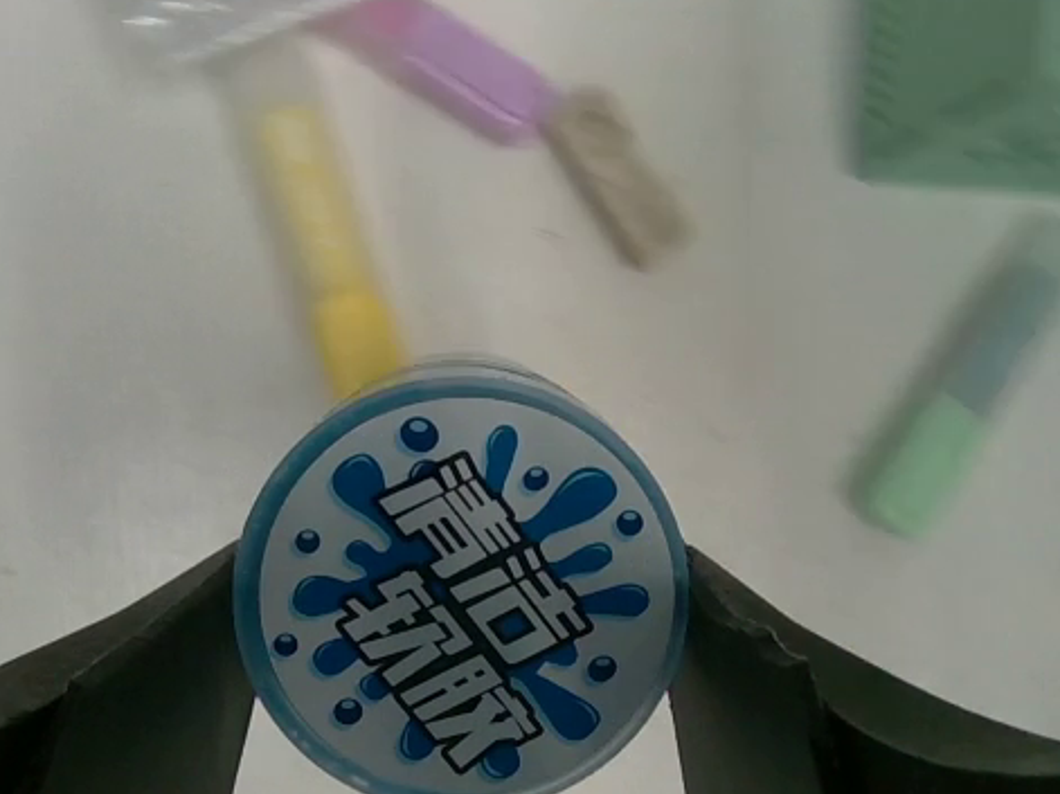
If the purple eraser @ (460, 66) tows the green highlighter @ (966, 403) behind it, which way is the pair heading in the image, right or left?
Left.
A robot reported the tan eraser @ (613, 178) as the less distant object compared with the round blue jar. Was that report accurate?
No.
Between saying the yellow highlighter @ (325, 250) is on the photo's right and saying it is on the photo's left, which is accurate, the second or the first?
The second.
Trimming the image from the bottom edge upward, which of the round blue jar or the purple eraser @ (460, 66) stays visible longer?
The purple eraser.
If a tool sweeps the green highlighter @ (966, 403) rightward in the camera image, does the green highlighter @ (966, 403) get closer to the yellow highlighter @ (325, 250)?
No.
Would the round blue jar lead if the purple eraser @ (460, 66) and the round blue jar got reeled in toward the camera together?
Yes.
